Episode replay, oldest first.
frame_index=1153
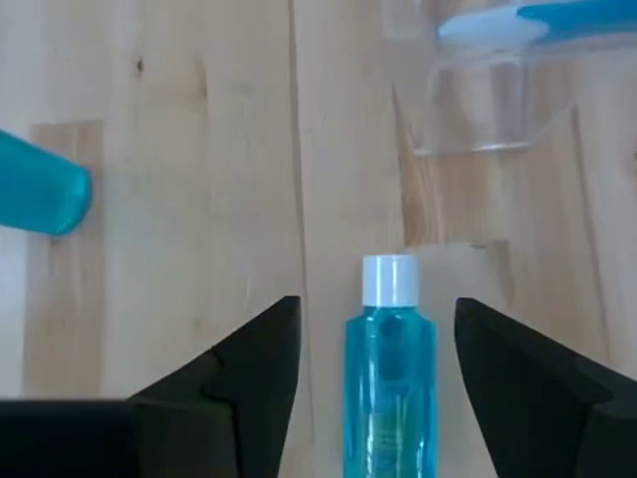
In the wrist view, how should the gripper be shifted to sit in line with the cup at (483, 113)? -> right 53 mm, up 42 mm
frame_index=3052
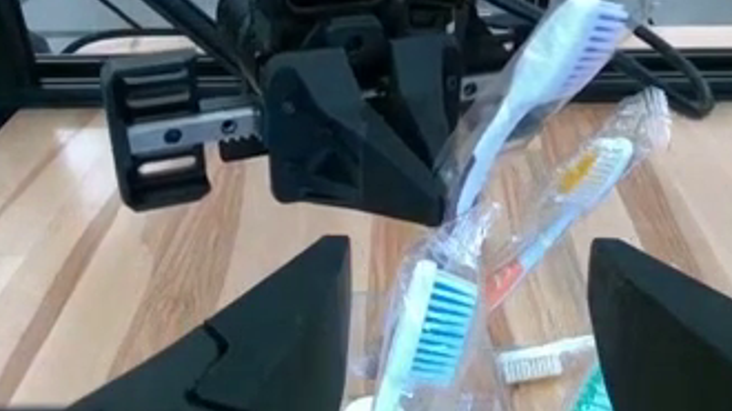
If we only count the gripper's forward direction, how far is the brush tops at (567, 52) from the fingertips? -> 73 mm
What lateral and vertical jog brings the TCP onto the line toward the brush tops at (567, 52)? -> right 29 mm, up 15 mm
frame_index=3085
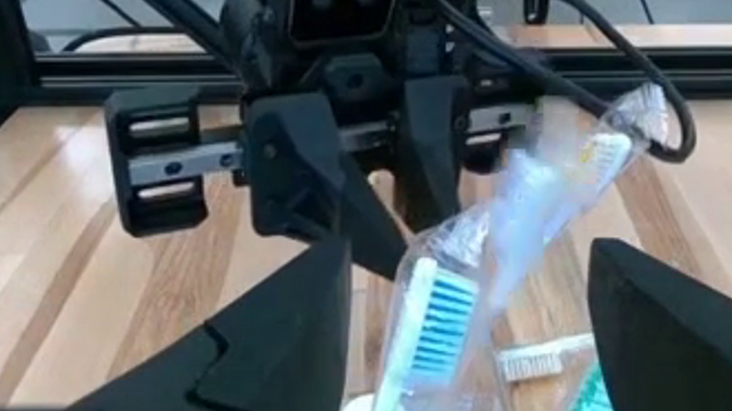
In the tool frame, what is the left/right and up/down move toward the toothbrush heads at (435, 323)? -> left 3 mm, down 46 mm
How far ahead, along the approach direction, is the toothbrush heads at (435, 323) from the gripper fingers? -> 51 mm
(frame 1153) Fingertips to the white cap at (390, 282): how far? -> 55 mm
